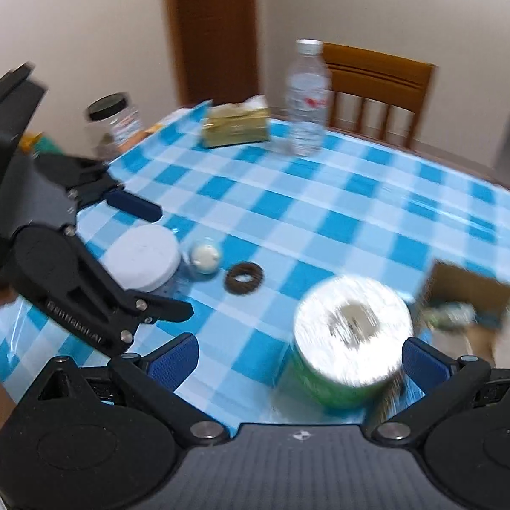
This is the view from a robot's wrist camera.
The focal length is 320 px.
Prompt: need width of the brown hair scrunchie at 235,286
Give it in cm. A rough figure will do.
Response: 5 cm

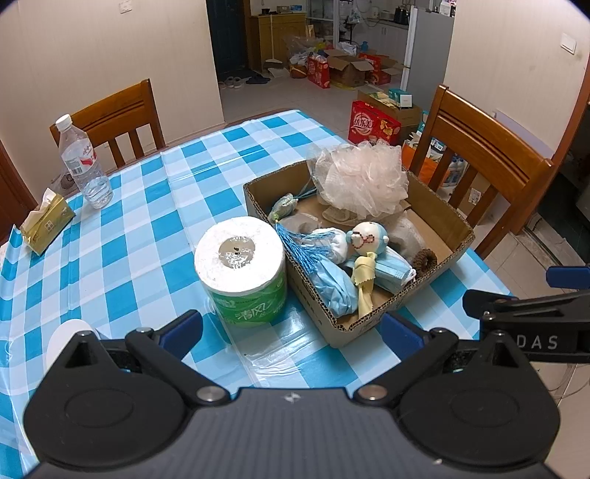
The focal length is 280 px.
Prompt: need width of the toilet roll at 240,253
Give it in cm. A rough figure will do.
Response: 9 cm

